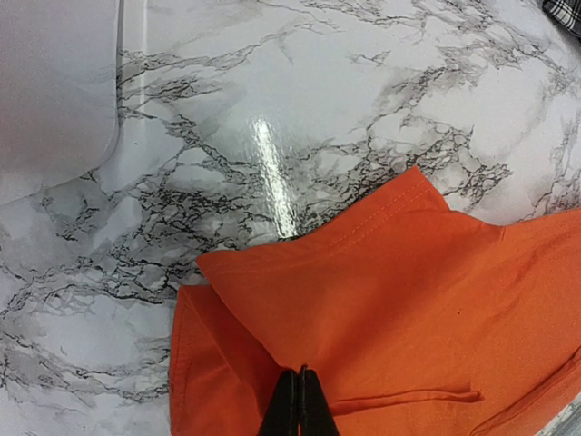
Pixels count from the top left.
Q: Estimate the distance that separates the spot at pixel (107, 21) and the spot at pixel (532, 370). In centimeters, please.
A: 48 cm
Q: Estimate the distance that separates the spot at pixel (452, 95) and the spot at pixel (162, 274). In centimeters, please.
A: 25 cm
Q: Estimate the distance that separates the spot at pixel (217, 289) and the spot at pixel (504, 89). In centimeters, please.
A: 29 cm
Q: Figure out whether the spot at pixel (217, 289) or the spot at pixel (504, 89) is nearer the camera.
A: The spot at pixel (217, 289)
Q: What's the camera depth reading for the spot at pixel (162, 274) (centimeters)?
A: 17 cm
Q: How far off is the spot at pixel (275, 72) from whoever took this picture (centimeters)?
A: 18 cm
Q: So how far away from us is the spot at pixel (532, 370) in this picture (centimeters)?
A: 23 cm
